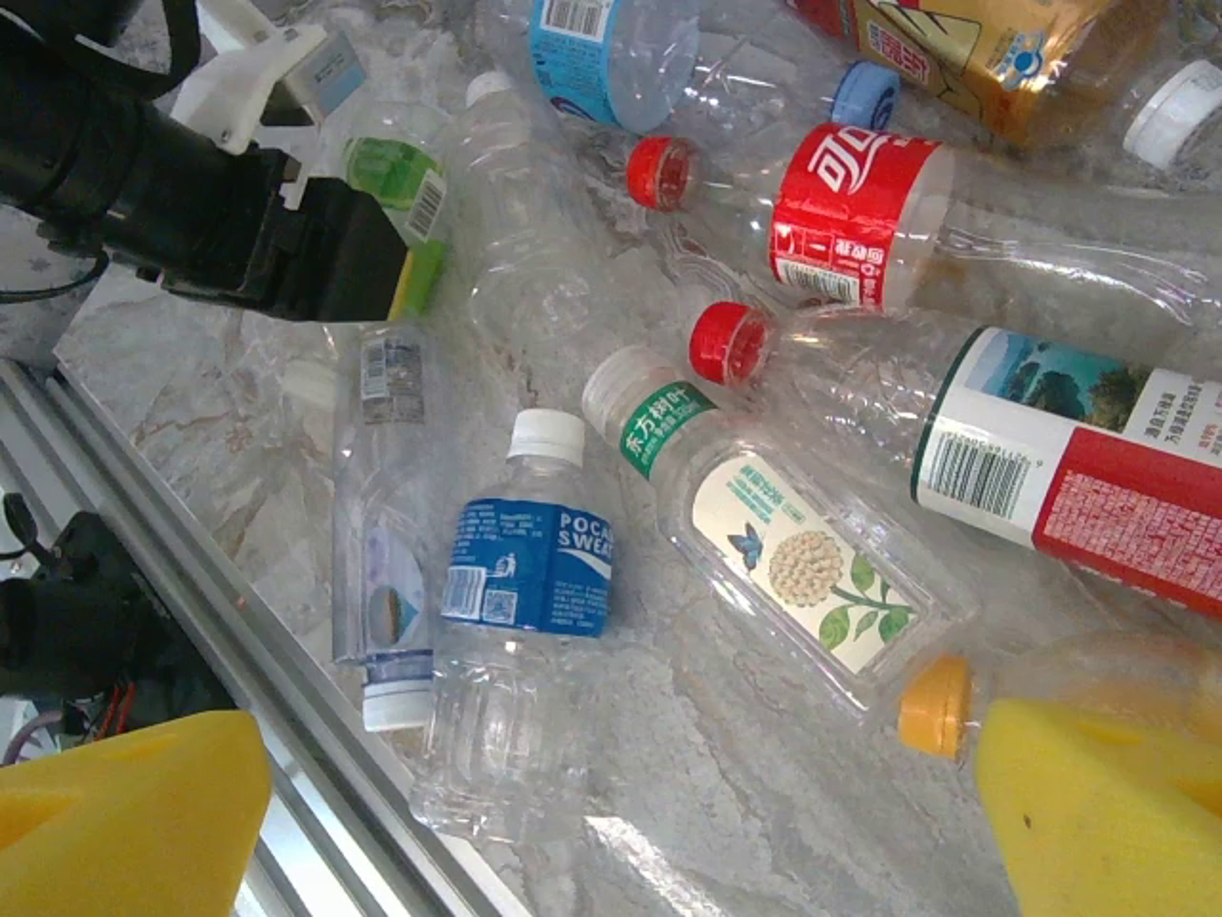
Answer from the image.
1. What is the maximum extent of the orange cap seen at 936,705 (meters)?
0.028 meters
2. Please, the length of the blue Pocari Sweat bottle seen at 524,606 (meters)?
0.179 meters
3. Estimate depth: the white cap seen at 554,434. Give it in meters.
0.302 meters
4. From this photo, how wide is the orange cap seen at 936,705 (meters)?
0.019 meters
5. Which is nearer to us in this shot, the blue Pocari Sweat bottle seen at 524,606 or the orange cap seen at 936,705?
the orange cap
